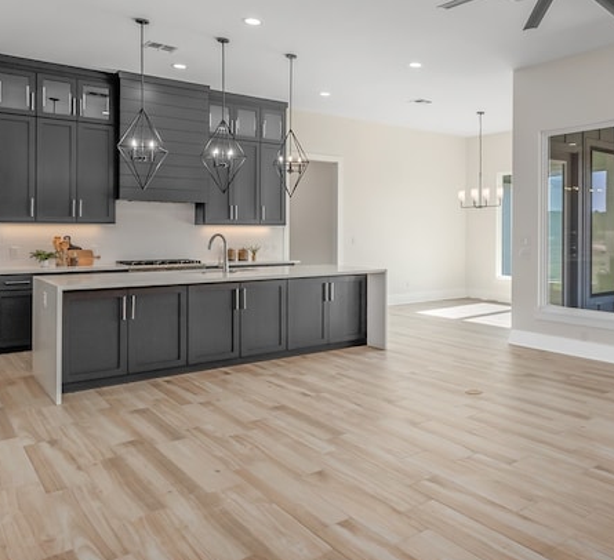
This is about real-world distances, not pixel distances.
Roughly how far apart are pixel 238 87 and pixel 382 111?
2.37m

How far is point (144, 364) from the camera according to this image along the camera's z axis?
4662 mm

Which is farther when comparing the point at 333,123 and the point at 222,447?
the point at 333,123

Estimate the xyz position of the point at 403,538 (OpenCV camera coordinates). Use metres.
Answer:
(0.39, 1.04, 2.38)

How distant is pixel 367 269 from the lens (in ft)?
19.7

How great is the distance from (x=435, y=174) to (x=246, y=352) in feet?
20.7

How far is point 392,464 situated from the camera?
310 cm

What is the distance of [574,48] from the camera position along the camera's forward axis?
5426mm

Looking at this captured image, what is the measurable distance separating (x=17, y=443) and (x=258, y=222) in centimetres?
480

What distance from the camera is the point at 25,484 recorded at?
282 centimetres

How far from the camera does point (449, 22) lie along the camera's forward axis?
15.4 feet

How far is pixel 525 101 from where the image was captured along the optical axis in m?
6.12

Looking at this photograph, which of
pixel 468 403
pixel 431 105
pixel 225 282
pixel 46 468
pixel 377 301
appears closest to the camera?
pixel 46 468

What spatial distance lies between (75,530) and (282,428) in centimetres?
145

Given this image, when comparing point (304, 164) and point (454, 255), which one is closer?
point (304, 164)

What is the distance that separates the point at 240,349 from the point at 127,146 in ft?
8.53

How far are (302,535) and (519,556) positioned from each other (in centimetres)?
84

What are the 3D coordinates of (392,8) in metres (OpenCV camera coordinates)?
(0.69, -2.19, 4.40)

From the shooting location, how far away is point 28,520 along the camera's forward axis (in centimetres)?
249

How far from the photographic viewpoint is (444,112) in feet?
27.4

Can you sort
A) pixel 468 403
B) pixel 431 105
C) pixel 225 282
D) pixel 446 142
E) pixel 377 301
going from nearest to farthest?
pixel 468 403, pixel 225 282, pixel 377 301, pixel 431 105, pixel 446 142

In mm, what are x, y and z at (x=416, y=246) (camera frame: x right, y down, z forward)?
(1940, -615, 10050)

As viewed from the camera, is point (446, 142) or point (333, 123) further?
point (446, 142)
